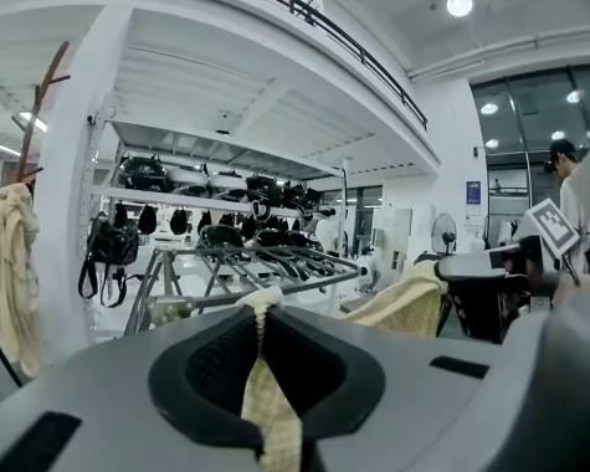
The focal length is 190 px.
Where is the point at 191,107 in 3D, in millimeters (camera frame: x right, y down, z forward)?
(-1422, -1847, 2031)

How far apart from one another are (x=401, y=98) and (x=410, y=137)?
0.995m

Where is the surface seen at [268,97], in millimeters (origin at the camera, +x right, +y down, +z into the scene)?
(-247, -1617, 1829)

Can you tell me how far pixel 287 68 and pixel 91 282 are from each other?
2118 mm

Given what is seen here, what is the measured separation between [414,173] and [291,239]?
4077 mm

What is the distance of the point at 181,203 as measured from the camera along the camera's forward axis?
3.054ft

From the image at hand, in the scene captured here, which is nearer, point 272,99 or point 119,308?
point 119,308

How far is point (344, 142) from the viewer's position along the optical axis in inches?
129.17

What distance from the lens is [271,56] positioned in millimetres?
1100

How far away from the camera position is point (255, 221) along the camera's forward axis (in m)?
1.898

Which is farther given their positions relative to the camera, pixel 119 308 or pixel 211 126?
pixel 211 126

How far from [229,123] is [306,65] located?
186.0 cm

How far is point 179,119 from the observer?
2300 millimetres

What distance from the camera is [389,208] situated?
4266 millimetres

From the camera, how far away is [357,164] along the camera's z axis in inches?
176.04

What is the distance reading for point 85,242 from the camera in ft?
2.007

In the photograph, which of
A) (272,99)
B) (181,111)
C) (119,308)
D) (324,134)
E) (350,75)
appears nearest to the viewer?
(119,308)

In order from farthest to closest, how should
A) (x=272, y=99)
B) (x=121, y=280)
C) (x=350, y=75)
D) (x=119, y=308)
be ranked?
(x=272, y=99) > (x=350, y=75) > (x=119, y=308) > (x=121, y=280)

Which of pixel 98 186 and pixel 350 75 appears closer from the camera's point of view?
pixel 98 186

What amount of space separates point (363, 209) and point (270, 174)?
4.142 metres

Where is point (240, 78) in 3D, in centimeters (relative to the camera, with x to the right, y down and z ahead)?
(-54.2, -175.7, 160.1)

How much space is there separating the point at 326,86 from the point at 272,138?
6.056 ft

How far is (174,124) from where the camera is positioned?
32.13 inches
